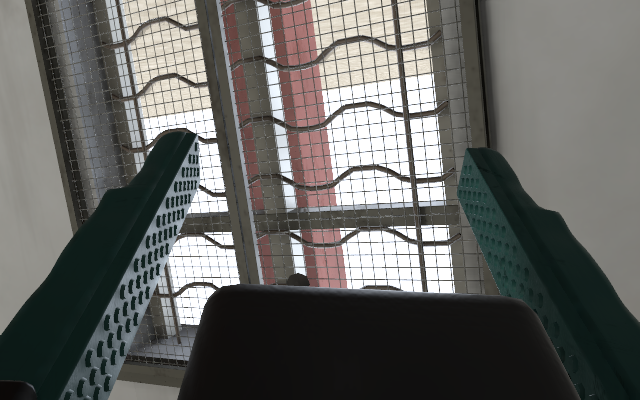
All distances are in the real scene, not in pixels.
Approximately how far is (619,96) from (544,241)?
0.821m

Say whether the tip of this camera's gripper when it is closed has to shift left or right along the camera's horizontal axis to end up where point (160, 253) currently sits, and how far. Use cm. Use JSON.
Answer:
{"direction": "left", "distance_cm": 4.1}

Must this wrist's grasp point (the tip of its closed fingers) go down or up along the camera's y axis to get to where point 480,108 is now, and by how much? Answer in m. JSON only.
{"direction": "up", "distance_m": 0.135}

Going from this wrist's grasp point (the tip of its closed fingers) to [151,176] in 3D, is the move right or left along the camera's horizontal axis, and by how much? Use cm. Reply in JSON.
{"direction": "left", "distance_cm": 4.6}

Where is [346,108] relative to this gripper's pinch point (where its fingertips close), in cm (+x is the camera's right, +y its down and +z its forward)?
(5.0, -17.4, 92.8)

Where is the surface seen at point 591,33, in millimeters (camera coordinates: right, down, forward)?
(409, -251, 814)

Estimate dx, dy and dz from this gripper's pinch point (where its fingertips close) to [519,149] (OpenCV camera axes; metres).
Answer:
(0.325, -0.072, 0.721)

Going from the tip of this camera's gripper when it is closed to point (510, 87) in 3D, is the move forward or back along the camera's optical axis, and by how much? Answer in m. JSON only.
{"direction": "forward", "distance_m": 0.709}

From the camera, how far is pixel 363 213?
1137mm

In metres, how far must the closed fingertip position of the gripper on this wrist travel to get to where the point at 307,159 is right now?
2.991

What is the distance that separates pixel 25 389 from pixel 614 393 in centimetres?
8.7

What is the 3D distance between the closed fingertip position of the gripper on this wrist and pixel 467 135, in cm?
76.7

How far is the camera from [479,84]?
858 mm

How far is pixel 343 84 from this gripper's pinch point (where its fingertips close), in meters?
32.238

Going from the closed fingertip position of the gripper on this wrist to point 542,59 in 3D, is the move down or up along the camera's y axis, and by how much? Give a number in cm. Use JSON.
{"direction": "up", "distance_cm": 21.0}

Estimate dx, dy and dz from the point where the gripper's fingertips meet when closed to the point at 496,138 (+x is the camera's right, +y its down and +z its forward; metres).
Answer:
(0.291, -0.092, 0.733)

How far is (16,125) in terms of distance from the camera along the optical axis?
1394 mm

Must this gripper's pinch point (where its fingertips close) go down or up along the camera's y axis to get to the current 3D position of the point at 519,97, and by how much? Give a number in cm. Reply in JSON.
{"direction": "up", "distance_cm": 15.5}

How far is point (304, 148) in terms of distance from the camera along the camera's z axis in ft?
10.247

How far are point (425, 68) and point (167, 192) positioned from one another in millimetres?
28138
